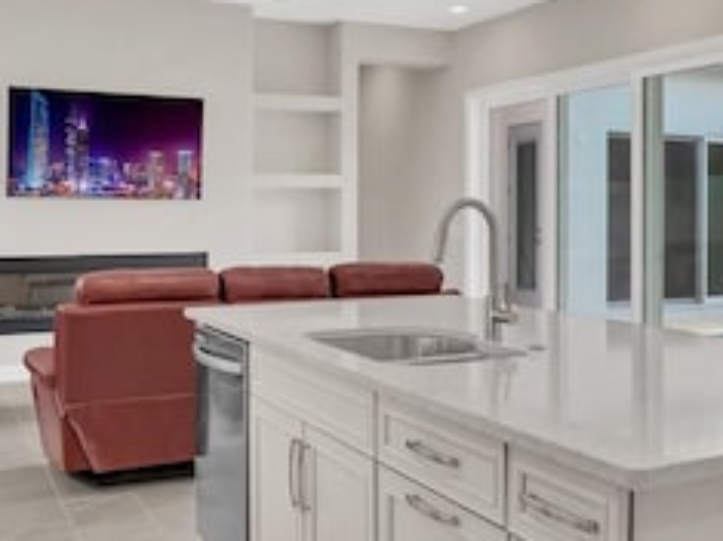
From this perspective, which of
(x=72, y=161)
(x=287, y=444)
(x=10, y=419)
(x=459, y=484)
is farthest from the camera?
(x=72, y=161)

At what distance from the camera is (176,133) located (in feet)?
26.6

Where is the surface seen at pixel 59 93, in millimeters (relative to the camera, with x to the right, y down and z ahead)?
(-2246, -1351, 7716)

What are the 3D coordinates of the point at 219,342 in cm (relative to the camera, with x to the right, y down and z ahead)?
(-45, 23, 339)

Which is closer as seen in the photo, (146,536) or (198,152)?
(146,536)

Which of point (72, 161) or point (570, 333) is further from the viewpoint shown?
point (72, 161)

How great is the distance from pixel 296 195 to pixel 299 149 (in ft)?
1.42

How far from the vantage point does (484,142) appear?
350 inches

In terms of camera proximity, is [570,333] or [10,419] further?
[10,419]

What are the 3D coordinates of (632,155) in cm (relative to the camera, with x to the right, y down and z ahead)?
(195, -83, 699)

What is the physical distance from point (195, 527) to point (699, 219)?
405 centimetres

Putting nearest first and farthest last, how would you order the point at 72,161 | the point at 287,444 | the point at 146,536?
1. the point at 287,444
2. the point at 146,536
3. the point at 72,161

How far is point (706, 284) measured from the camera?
6.58m

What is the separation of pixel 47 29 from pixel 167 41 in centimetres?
89

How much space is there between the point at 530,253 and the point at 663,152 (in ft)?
6.28

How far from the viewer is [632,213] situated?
7046mm

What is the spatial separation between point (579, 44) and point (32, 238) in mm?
4366

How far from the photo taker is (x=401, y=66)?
946 centimetres

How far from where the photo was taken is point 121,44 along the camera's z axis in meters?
7.93

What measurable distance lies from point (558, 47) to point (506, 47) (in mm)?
807

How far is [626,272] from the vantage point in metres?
7.19

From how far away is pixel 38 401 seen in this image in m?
5.18

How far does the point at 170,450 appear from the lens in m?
4.75
